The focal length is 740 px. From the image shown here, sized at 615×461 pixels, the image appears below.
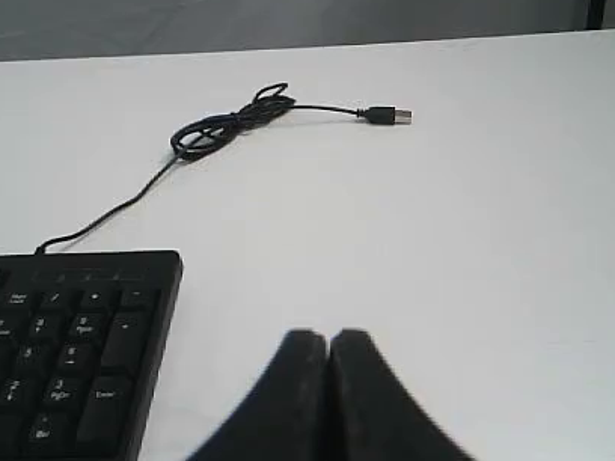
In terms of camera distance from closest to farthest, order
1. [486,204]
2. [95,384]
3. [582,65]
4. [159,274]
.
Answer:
[95,384]
[159,274]
[486,204]
[582,65]

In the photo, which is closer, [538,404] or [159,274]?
[538,404]

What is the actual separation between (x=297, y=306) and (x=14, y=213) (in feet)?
0.625

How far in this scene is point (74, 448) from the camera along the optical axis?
27.7 centimetres

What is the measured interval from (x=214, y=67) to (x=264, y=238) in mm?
243

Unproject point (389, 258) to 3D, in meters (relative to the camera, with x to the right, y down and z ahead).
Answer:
(0.043, 0.015, 0.391)

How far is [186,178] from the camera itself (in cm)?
46.5

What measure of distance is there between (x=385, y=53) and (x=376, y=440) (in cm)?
55.7

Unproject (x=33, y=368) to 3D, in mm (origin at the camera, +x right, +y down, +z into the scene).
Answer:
(-111, 56, 305)

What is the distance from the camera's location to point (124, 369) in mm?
305

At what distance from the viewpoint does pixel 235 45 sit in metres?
1.022

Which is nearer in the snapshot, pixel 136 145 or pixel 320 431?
pixel 320 431

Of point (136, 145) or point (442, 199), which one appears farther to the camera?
point (136, 145)

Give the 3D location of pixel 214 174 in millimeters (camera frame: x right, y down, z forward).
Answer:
(-58, -36, 467)

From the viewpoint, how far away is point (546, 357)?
329 mm

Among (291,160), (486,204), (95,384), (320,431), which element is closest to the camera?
(320,431)

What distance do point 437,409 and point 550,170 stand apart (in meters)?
0.204

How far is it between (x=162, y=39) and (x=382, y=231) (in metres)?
0.710

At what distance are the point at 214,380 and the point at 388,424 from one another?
252mm

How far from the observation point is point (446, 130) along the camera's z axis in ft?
1.638

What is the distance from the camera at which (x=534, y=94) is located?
53.6 centimetres

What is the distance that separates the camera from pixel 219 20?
1003 mm

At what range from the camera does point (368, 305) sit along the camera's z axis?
1.186ft
